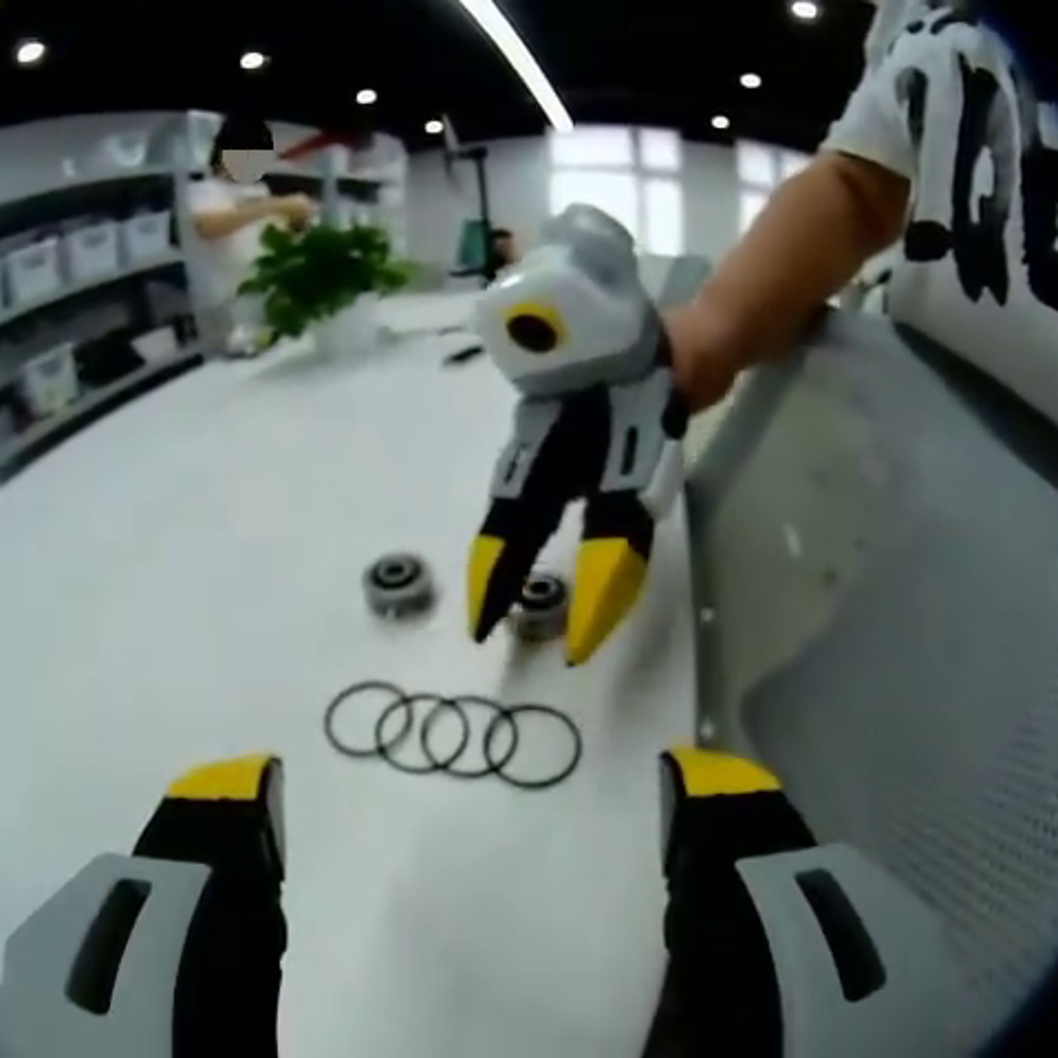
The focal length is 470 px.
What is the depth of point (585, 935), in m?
0.121
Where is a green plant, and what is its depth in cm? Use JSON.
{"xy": [311, 274], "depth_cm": 73.0}
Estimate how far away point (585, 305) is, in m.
0.173
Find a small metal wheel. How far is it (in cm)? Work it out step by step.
Position in the image: (400, 594)
Endpoints: (364, 586), (433, 586)
Size in the image = 433 - 364 = 69 px
Actual size ≈ 3.9 cm
Depth = focal length · actual size / size in the image = 470 · 3.9 / 69 = 26.6 cm
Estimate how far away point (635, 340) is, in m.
0.178
